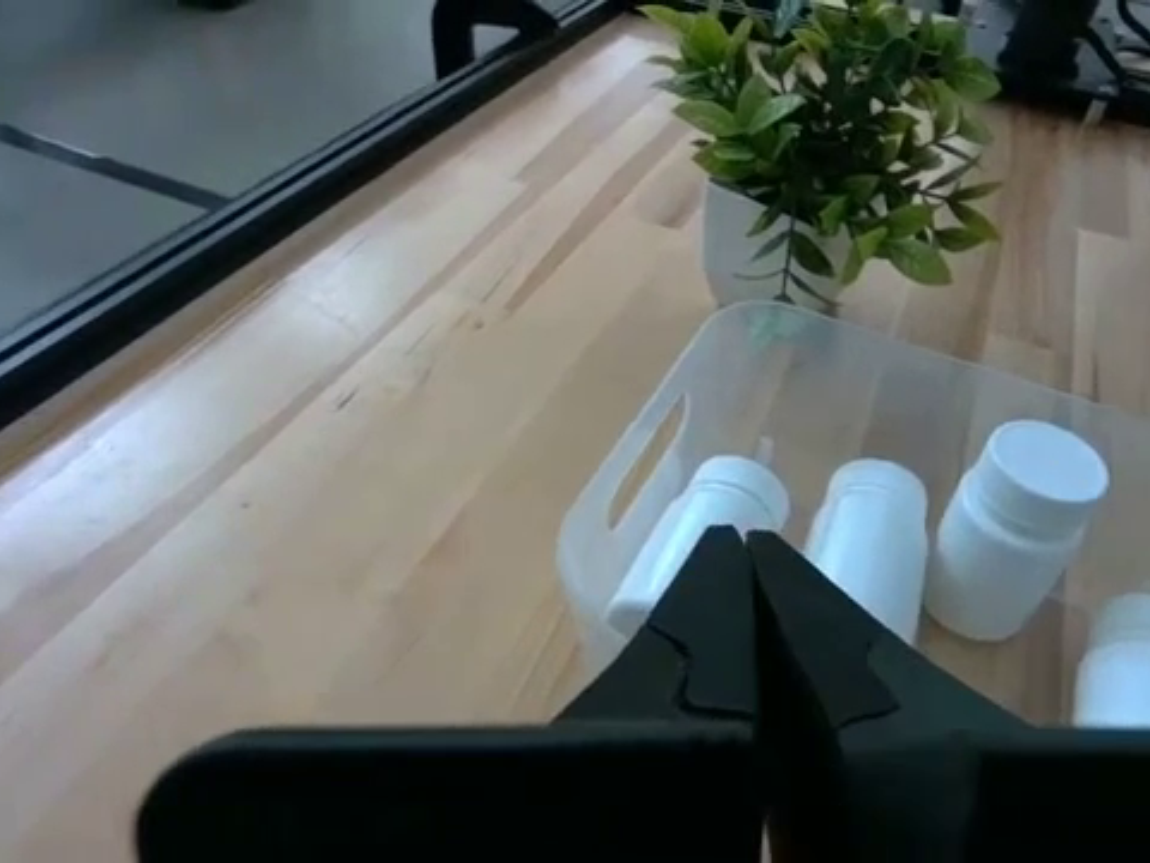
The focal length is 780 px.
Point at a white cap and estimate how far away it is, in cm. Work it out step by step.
Pixel: (1036, 480)
Opposite edges: (984, 446), (1090, 506)
Span in pixels = sqrt((1090 - 984)^2 + (506 - 446)^2) = 122 px
Physical span: about 3.5 cm
Distance from the camera = focal length * physical span / span in pixels = 780 * 3.5 / 122 = 22.4 cm
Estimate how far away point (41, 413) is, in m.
0.318
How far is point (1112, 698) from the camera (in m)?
0.220
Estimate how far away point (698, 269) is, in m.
0.425
